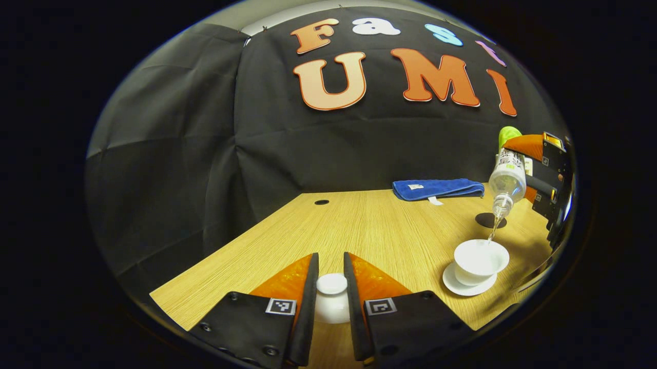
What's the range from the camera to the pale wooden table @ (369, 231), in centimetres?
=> 35.6 centimeters
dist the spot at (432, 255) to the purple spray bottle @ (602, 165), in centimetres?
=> not found
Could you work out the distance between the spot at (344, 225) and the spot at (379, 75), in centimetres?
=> 63.5 centimeters
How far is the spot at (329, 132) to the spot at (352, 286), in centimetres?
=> 60.9 centimeters
